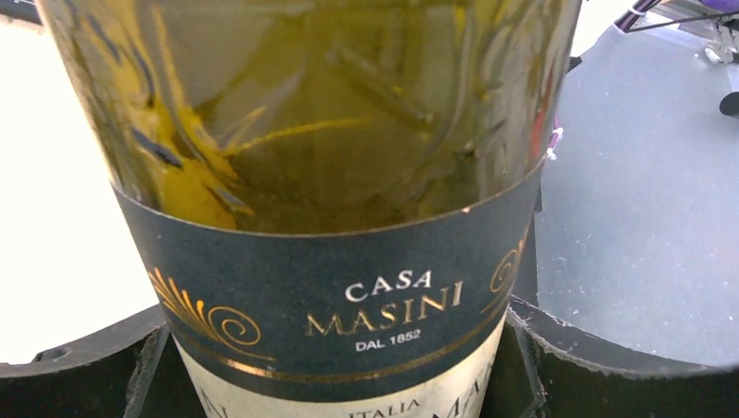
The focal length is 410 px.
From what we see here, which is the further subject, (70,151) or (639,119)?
(639,119)

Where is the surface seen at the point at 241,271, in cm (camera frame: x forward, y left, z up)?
(5.4, 1.7, -0.8)

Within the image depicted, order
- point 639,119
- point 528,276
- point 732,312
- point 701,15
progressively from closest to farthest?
point 528,276
point 732,312
point 639,119
point 701,15

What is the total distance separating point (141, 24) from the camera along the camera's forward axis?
44 mm

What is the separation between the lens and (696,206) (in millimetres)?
541

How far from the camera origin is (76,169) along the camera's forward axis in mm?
355

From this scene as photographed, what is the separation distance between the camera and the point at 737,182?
583mm

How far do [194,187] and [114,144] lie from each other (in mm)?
13

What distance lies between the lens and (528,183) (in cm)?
6.2

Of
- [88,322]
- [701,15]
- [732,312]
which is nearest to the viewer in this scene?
[88,322]

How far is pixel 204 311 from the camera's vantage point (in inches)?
2.38

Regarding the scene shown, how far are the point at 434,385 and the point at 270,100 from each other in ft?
0.172

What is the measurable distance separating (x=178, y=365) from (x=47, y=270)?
343mm

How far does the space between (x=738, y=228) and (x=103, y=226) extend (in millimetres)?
761

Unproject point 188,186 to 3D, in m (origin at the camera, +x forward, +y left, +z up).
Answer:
(0.052, 0.023, 0.003)

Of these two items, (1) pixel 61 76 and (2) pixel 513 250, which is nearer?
(2) pixel 513 250

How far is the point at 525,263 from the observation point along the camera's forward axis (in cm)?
43.6

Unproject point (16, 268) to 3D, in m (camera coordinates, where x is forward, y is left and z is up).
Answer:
(0.317, 0.277, -0.046)

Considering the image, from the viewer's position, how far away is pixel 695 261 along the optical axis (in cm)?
50.4

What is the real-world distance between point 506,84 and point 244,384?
60mm

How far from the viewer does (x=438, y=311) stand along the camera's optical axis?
0.199ft

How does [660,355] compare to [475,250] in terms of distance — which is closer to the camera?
[475,250]

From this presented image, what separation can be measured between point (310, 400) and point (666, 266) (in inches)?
22.26
